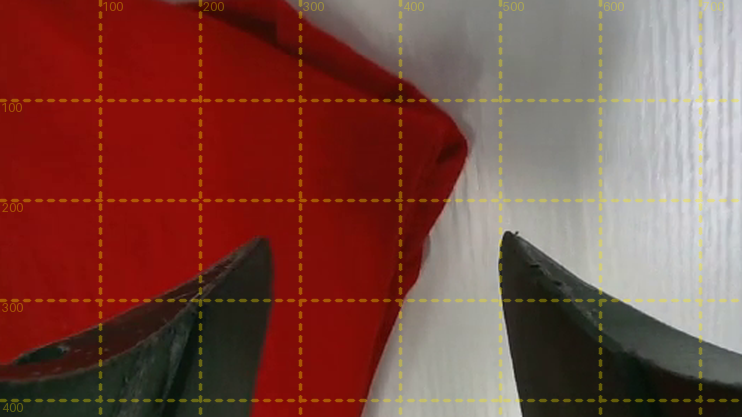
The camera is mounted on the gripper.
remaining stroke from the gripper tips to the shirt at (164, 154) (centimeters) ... 5.2
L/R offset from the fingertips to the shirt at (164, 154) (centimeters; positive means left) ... 8.2
